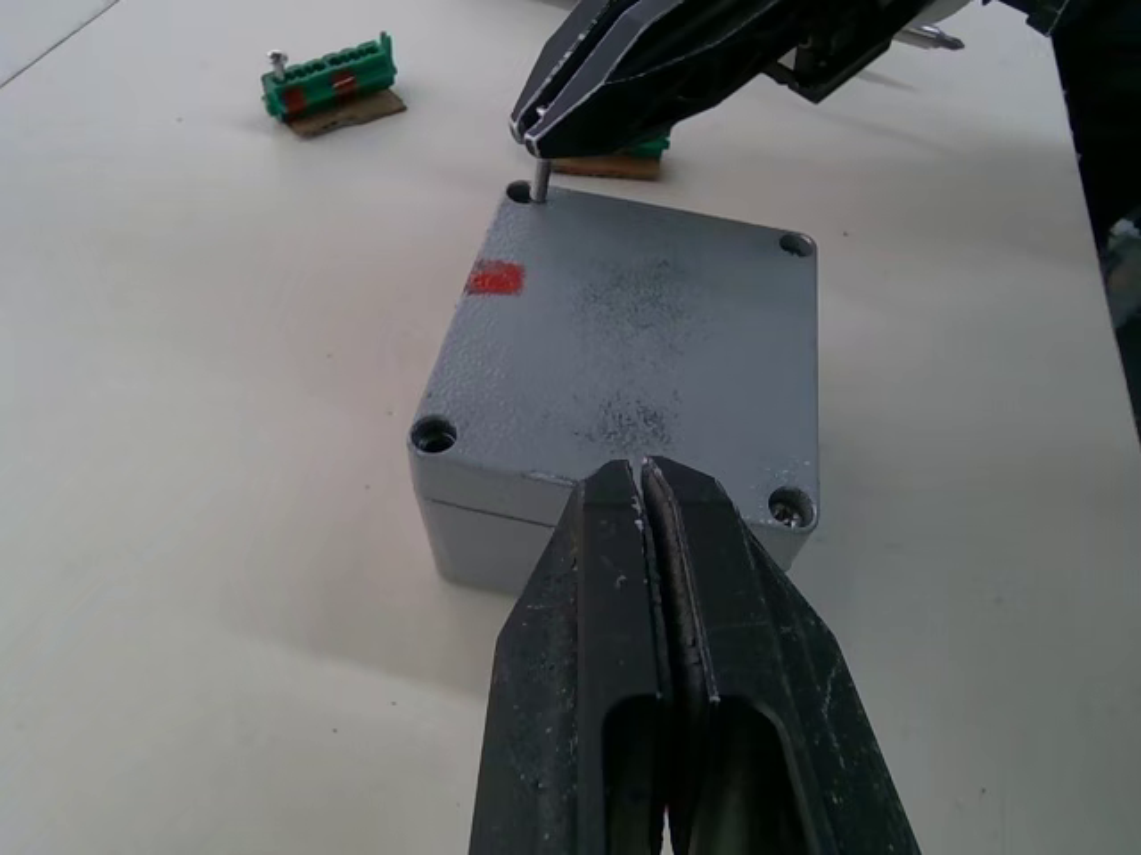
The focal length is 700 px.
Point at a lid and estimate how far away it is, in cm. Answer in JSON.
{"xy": [624, 348], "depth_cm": 13.2}
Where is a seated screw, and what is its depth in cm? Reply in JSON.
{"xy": [785, 508], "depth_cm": 11.8}
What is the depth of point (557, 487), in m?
0.114
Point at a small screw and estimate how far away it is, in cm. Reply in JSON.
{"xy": [537, 184], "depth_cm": 14.4}
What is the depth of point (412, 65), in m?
0.249
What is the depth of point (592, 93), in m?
0.120
